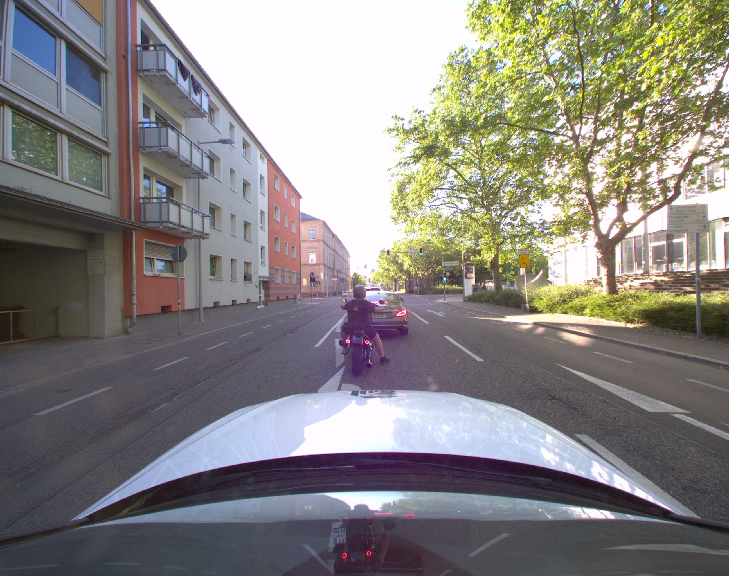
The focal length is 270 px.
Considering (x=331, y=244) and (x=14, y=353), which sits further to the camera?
(x=331, y=244)

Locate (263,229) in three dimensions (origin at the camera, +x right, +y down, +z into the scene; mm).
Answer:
(-8334, -4401, 21357)

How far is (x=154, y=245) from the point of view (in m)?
11.0

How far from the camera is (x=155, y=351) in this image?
7.52 m

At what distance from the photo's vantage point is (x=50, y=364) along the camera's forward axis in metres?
6.04

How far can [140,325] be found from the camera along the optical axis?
33.4ft

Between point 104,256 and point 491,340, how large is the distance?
12462mm

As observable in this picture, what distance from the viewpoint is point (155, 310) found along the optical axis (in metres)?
10.7

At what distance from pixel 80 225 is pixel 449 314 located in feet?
50.7

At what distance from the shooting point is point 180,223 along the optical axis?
34.7ft

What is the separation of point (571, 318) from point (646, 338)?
13.6 feet

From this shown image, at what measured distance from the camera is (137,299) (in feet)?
32.3

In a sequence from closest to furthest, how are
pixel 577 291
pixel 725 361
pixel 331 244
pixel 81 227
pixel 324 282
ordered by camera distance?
pixel 725 361
pixel 81 227
pixel 577 291
pixel 324 282
pixel 331 244

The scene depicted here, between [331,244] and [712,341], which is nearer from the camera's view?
[712,341]

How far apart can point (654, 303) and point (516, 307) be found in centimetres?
812

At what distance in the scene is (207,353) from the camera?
6.95 metres

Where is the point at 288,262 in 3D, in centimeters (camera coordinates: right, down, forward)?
(-812, -238, 2749)

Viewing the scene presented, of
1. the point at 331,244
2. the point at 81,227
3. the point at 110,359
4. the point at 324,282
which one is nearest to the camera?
the point at 110,359

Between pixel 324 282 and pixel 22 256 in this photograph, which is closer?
pixel 22 256

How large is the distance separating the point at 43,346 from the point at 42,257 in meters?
3.66

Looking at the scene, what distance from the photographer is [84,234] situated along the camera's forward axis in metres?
8.78

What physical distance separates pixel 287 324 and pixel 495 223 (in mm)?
14030

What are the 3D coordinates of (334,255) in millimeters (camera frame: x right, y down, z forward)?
(-7808, -6851, 61120)
